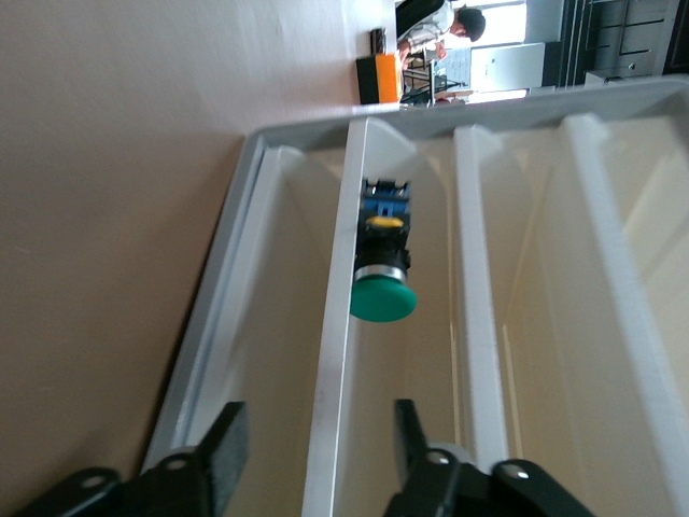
Q1. I want to know how far the spot at column 107, row 126 is from the camera.
A1. Looks like 173 mm.

Q2. Depth to the spot at column 4, row 304, please.
A2. Approximately 132 mm.

Q3. what depth is the button at column 384, row 263 at
A3. Roughly 205 mm.

Q4. Check which of the spot at column 212, row 366 and the spot at column 88, row 255 is farther from the camera.
A4. The spot at column 212, row 366.

Q5. the depth at the spot at column 138, row 455?
A5. 189 mm from the camera.

Q6. how far the spot at column 451, row 126 from the button at column 384, row 263
A6. About 124 mm apart.

Q7. Depth to the spot at column 451, row 126, please.
A7. Around 274 mm.

Q8. From the spot at column 107, row 126, how far is the spot at column 138, row 455?
A8. Approximately 146 mm.

